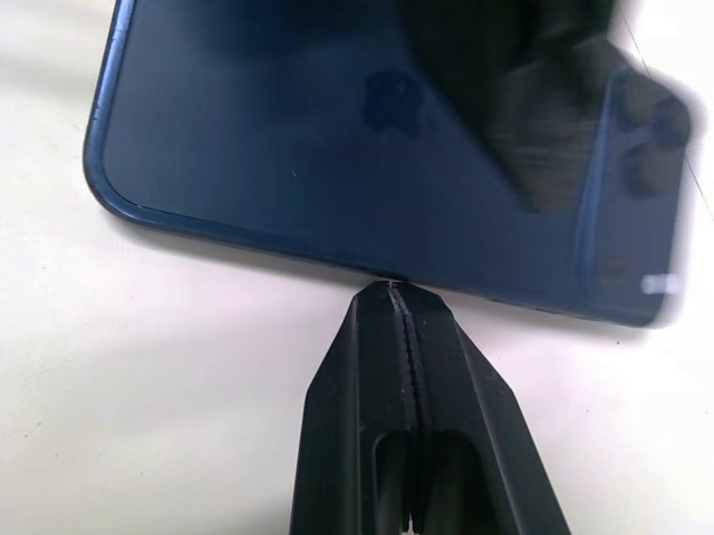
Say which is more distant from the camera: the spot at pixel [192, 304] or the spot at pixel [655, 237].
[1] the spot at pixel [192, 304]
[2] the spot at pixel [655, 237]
2
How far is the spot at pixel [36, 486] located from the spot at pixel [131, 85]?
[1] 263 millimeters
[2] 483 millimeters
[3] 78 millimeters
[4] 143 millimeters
3
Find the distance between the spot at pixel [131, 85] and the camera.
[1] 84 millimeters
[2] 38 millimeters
1
